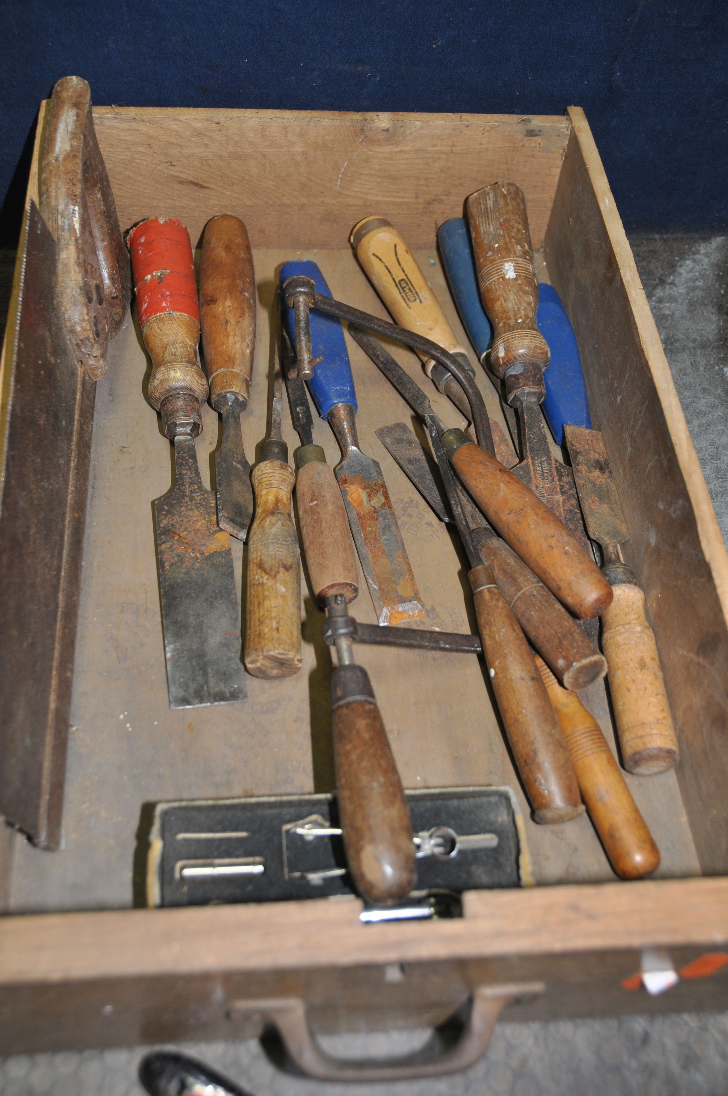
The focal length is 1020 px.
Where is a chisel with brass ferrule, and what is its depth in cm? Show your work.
Position in the image: (186, 500)
Opposite edges: (154, 217), (206, 704)
Span in the image = sqrt((206 - 154)^2 + (704 - 217)^2) = 490 px
Actual span ≈ 27.5 cm
Distance from the camera = focal length * actual span / span in the image = 1020 * 27.5 / 490 = 57.2 cm
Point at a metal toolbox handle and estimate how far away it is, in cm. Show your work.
Position in the image: (389, 1068)
Opposite edges: (231, 1017), (543, 991)
Span in the image = sqrt((543 - 231)^2 + (1017 - 991)^2) = 313 px
Actual span ≈ 12.9 cm
Distance from the camera = focal length * actual span / span in the image = 1020 * 12.9 / 313 = 42.0 cm
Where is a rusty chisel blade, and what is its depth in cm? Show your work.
Position in the image: (197, 591)
Opposite edges: (180, 435), (208, 703)
Span in the image = sqrt((208 - 180)^2 + (703 - 435)^2) = 269 px
Actual span ≈ 14.3 cm
Distance from the camera = focal length * actual span / span in the image = 1020 * 14.3 / 269 = 54.2 cm
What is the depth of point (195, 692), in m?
0.517
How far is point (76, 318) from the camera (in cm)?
57.3
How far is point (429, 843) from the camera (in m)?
0.460
